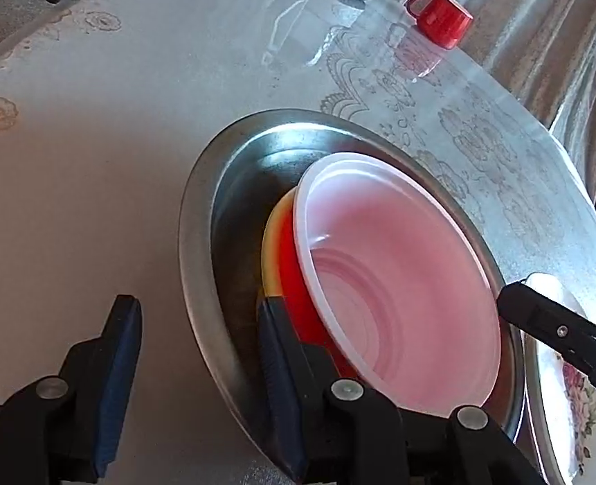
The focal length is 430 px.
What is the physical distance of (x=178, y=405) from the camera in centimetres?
14.1

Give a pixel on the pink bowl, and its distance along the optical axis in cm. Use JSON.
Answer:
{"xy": [403, 280], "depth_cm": 20.1}

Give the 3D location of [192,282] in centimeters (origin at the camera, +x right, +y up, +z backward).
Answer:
(-2.9, -1.1, -11.3)

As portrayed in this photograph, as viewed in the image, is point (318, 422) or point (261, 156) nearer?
point (318, 422)

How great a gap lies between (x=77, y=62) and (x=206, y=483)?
0.722 feet

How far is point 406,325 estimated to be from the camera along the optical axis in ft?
0.638

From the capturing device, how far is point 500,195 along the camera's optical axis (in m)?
0.436

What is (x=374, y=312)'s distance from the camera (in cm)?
19.4

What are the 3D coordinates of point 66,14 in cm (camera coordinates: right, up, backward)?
(-14.5, 14.8, -21.6)

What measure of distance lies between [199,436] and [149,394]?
0.078 feet

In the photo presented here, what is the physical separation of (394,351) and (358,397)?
11.3cm

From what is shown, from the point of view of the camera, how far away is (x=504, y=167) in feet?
1.650

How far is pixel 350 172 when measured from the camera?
177 millimetres

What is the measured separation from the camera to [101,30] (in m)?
0.225

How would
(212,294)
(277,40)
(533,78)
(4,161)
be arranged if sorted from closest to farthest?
1. (212,294)
2. (4,161)
3. (277,40)
4. (533,78)

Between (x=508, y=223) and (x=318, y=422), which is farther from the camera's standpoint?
(x=508, y=223)

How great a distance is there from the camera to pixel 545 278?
0.285 m

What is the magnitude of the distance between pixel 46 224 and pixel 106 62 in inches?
4.72
